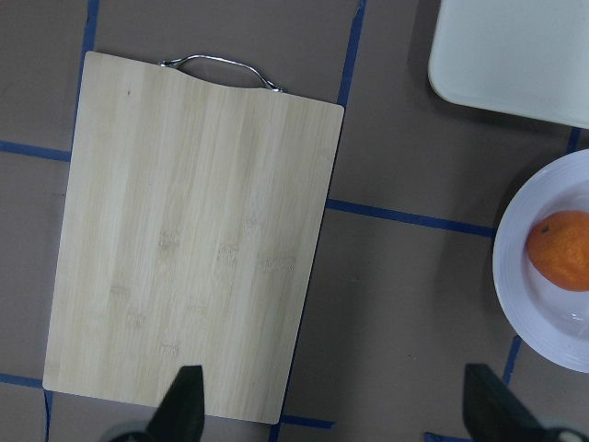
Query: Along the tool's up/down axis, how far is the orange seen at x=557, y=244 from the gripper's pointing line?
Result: 0.5 inches up
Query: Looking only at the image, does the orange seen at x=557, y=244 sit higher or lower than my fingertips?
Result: Higher
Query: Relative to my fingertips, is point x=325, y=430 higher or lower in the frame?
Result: Lower
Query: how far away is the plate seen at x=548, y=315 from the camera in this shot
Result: 17.3 inches
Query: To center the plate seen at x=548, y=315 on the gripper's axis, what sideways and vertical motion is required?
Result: 9.8 inches to the right, 2.7 inches down
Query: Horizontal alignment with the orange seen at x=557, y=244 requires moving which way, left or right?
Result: Right
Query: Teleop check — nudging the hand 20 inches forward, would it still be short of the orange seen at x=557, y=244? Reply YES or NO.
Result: NO
